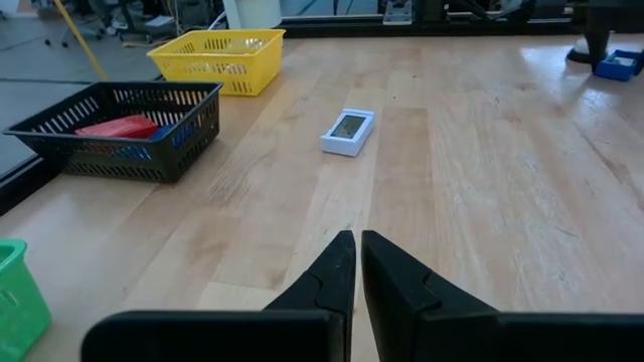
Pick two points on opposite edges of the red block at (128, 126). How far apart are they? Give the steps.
True size ≈ 6.0 cm
Opposite edges: (90, 126), (156, 126)
Size in the image = 156 - 90 = 66 px
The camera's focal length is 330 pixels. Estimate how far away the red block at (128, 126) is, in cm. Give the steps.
Depth = focal length · true size / size in the image = 330 · 6.0 / 66 = 30.0 cm
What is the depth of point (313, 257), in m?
0.214
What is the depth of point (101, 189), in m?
0.288
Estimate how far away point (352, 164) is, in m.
0.293
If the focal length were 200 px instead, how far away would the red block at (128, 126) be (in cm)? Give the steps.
Depth = focal length · true size / size in the image = 200 · 6.0 / 66 = 18.2 cm
